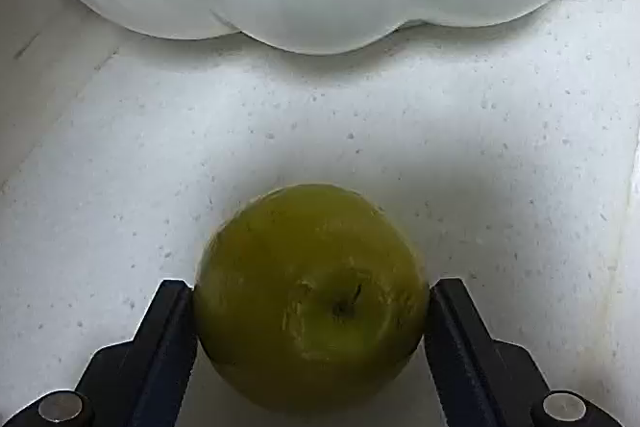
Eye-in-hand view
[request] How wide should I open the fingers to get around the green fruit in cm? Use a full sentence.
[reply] Side to side, the width of the green fruit is about 4.4 cm.
